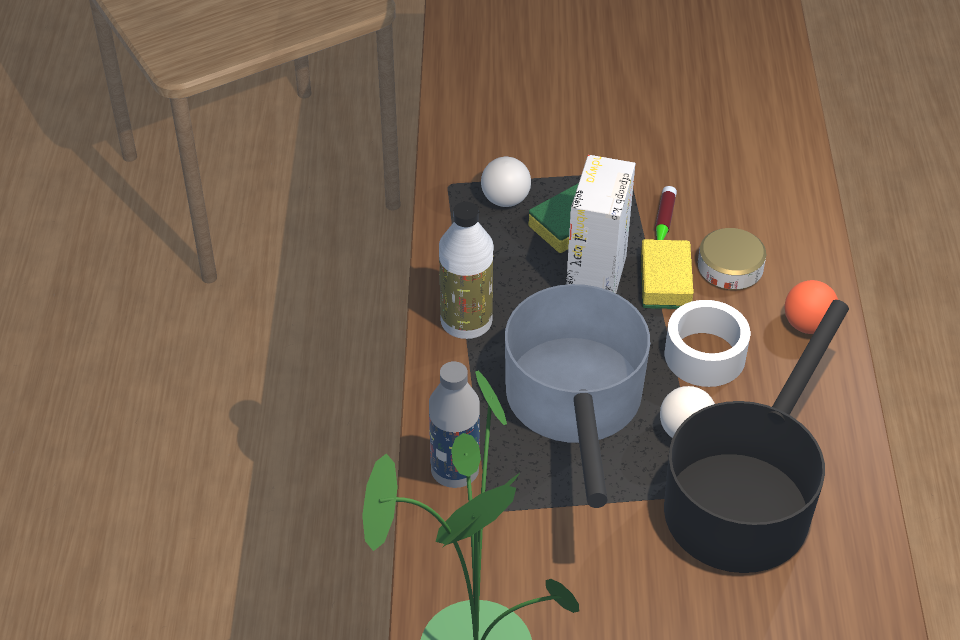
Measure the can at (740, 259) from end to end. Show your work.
True span ≈ 8.3 cm
Edges: (699, 253), (764, 264)
Span in the image = √((764 - 699)² + (264 - 253)²) = 66 px
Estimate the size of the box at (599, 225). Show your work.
True span ≈ 15.9 cm
Edges: (593, 285), (606, 158)
Span in the image = √((606 - 593)² + (285 - 158)²) = 128 px
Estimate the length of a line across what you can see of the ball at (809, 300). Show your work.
True span ≈ 6.3 cm
Edges: (792, 325), (822, 282)
Span in the image = √((822 - 792)² + (325 - 282)²) = 52 px
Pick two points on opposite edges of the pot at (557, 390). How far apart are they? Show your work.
True span ≈ 15.9 cm
Edges: (506, 382), (639, 404)
Span in the image = √((639 - 506)² + (404 - 382)²) = 135 px
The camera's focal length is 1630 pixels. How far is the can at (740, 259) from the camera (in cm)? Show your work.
Distance = focal length × true span / span in the image = 1630 × 8.3 / 66 = 205.0 cm
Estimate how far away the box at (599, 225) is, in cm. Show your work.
Distance = focal length × true span / span in the image = 1630 × 15.9 / 128 = 202.5 cm
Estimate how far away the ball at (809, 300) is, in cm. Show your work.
Distance = focal length × true span / span in the image = 1630 × 6.3 / 52 = 197.5 cm
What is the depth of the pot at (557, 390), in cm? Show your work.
Distance = focal length × true span / span in the image = 1630 × 15.9 / 135 = 192.0 cm
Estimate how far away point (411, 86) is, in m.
3.34
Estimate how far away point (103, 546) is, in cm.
257.6
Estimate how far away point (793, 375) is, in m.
1.86
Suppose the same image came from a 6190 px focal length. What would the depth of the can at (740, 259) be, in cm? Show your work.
Distance = focal length × true span / span in the image = 6190 × 8.3 / 66 = 778.4 cm
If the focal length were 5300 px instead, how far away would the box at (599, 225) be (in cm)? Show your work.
Distance = focal length × true span / span in the image = 5300 × 15.9 / 128 = 658.4 cm
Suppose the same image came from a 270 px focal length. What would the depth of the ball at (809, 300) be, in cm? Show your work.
Distance = focal length × true span / span in the image = 270 × 6.3 / 52 = 32.7 cm
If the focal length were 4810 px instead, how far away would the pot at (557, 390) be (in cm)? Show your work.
Distance = focal length × true span / span in the image = 4810 × 15.9 / 135 = 566.5 cm
